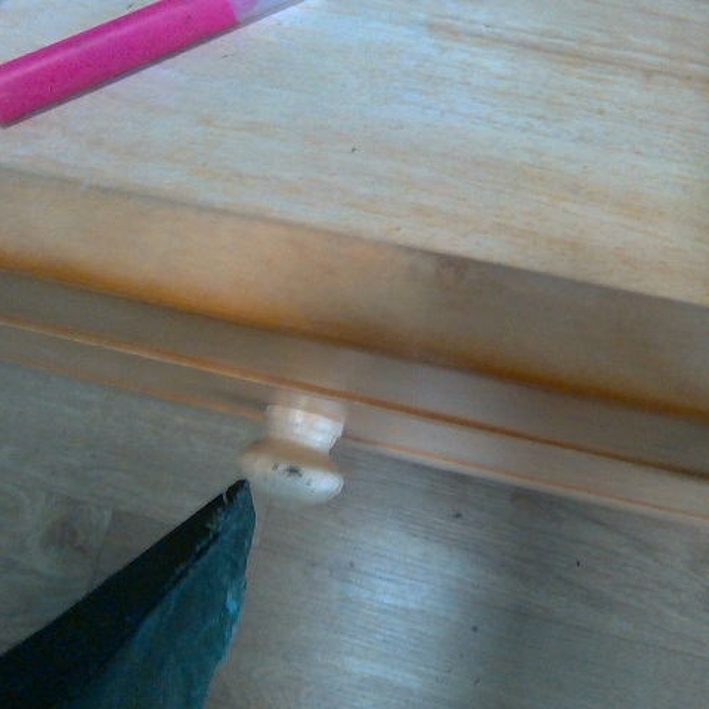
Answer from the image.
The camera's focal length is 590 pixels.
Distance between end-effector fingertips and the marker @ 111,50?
That's about 7.5 inches.

